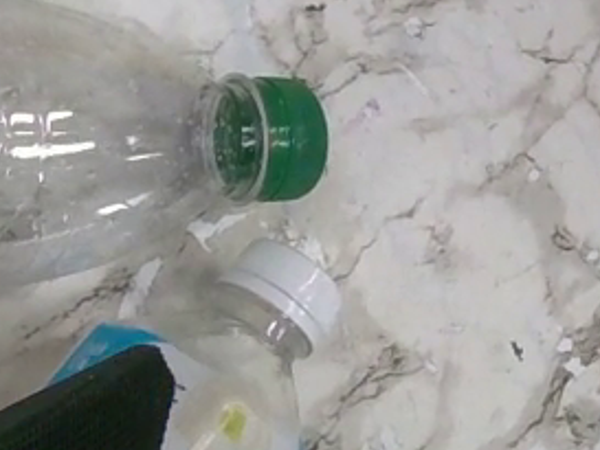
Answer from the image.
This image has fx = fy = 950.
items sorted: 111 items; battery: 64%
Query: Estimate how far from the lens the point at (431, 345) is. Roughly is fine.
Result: From the lens, the point at (431, 345) is about 32 cm away.
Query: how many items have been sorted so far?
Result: 111 items
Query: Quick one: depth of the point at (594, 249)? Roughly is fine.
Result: The picture puts the point at (594, 249) at a depth of 36 cm.
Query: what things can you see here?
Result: two clear plastic bottles on a marbled surface, plus a black gripper finger
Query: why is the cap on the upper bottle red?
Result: it isn't red, the upper bottle's cap is green.
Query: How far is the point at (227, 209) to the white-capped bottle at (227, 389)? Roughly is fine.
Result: The estimated distance from the white-capped bottle at (227, 389) to the point at (227, 209) is 8 cm.
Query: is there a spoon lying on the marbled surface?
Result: no, there's no spoon in view.
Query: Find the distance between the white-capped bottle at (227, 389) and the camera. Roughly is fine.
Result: From the lens, the white-capped bottle at (227, 389) is about 22 cm away.
